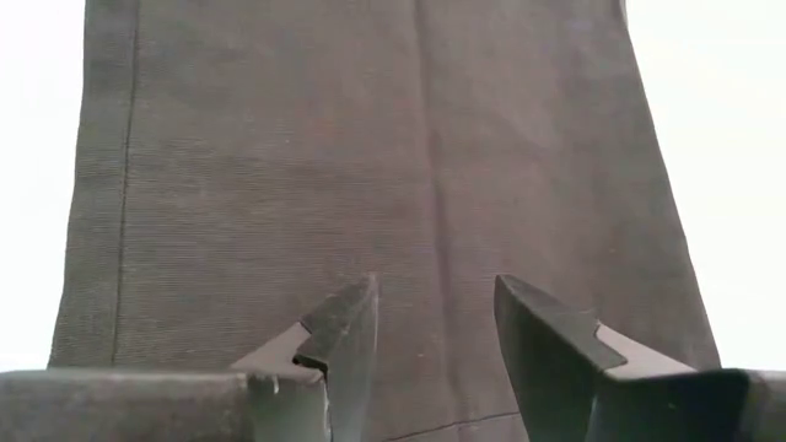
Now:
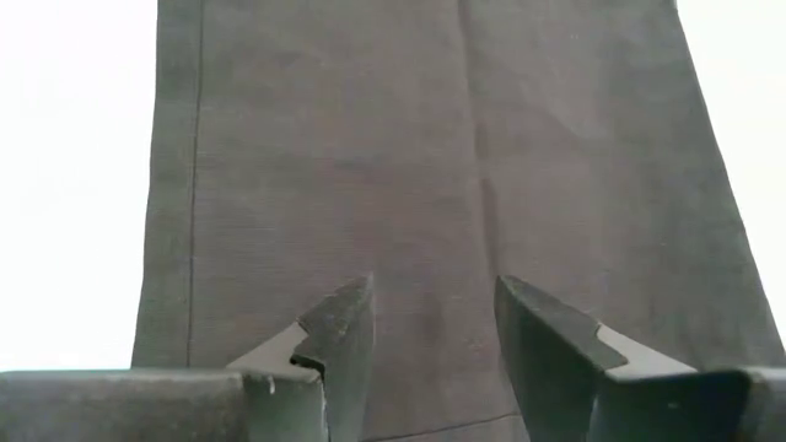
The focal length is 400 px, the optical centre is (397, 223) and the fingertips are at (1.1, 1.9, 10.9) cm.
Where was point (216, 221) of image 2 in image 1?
[151, 225]
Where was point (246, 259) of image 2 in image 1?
[182, 265]
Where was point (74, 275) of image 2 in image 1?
out of view
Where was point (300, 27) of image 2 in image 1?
[246, 26]
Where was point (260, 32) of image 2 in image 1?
[203, 30]
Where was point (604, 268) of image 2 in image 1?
[555, 273]
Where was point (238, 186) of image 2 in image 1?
[176, 187]
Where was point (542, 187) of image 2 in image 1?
[494, 194]
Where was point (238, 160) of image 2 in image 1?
[176, 161]
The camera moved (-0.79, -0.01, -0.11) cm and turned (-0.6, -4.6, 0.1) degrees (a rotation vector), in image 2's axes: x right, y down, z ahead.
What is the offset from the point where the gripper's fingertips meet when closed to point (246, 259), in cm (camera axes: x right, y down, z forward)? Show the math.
In image 1: (182, 265)
Lens distortion: small
Corrected for the turn = (182, 265) rotated by (0.6, 4.6, -0.1) degrees = (222, 260)
Shift in x = 222 - 246 = -24 px
Pixels from centre = 222 - 397 = -175 px
Depth = (focal length * move right - pixels from centre * move ahead) / shift = (400 * (-0.79) - (-175) * (-0.11)) / (-24) = (-316 - 19.25) / (-24) = -335.25 / (-24) = 14.0 cm
Right of the camera = (x - centre x) * depth / focal length = (246 - 397) * 14.0 / 400 = -5.3 cm
Down from the camera = (y - centre y) * depth / focal length = (259 - 223) * 14.0 / 400 = 1.3 cm
Offset = (right, down, depth) - fingertips = (-5.3, 1.3, 14.0) - (1.1, 1.9, 10.9) = (-6.4, -0.6, 3.1) cm
Between the fingers? no
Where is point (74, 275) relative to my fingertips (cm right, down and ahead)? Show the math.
In image 1: out of view, so can't triangulate
Depth by eye ≈ 11.7 cm
Right of the camera ≈ -9.6 cm
Down from the camera ≈ 1.6 cm
Offset = (right, down, depth) - fingertips = (-9.6, 1.6, 11.7) - (1.1, 1.9, 10.9) = (-10.7, -0.3, 0.8) cm
Between the fingers? no
